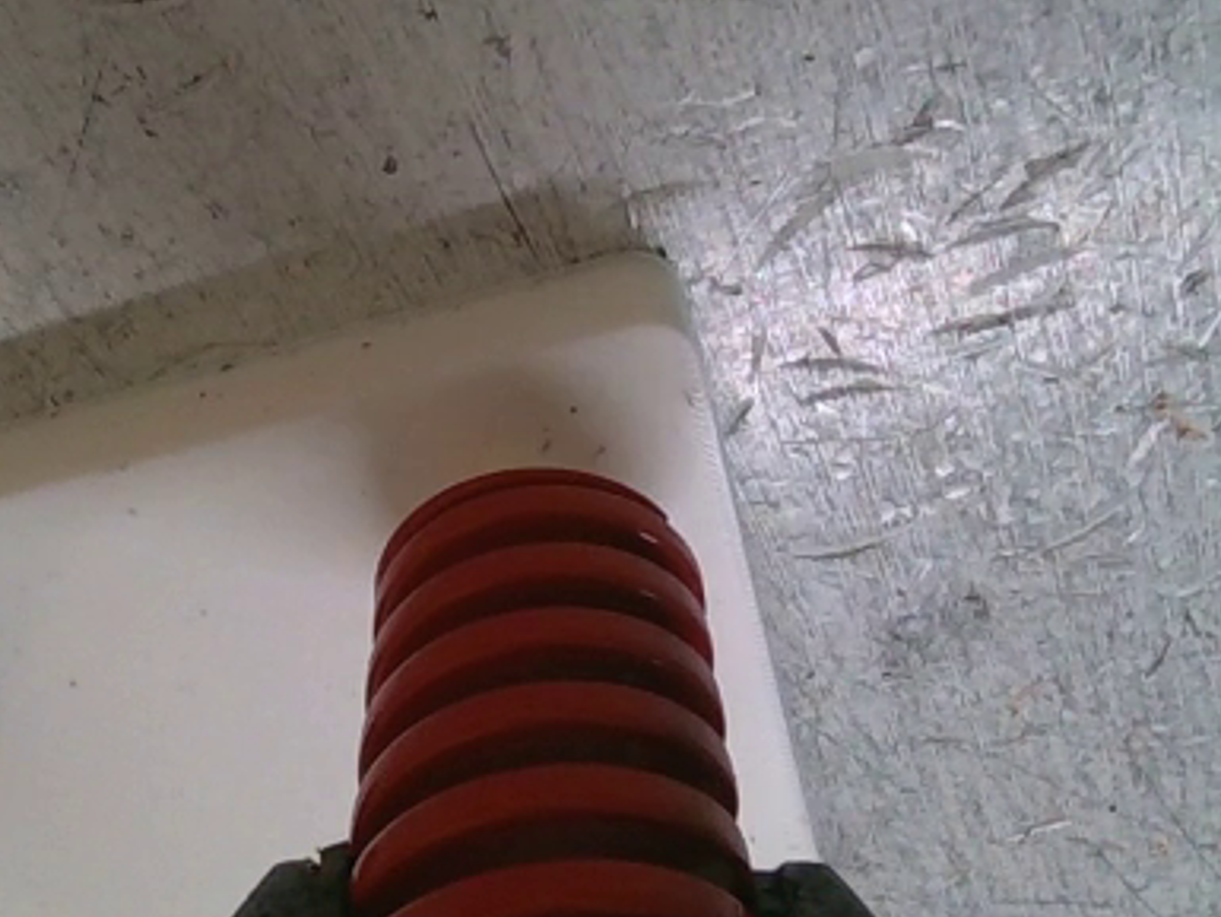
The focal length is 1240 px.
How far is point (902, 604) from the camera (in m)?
0.15
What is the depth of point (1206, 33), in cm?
11.2
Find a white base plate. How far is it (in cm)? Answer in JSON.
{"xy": [134, 575], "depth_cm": 12.6}
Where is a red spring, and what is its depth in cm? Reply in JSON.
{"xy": [550, 886], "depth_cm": 7.8}
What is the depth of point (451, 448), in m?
0.12
